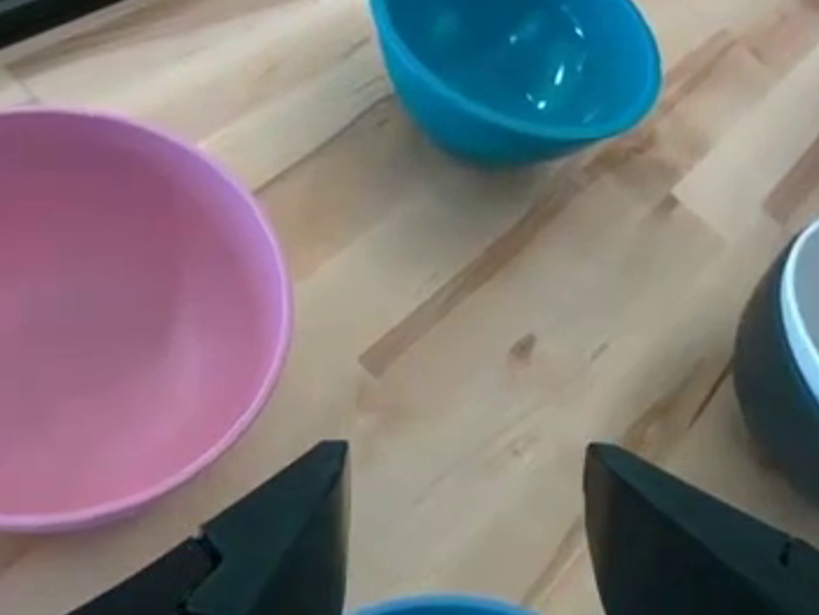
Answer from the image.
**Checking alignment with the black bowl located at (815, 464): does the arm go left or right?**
right

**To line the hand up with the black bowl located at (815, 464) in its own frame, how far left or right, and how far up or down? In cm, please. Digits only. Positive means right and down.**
[16.3, 10.0]

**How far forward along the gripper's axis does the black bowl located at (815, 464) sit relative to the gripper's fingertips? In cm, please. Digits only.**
18.2

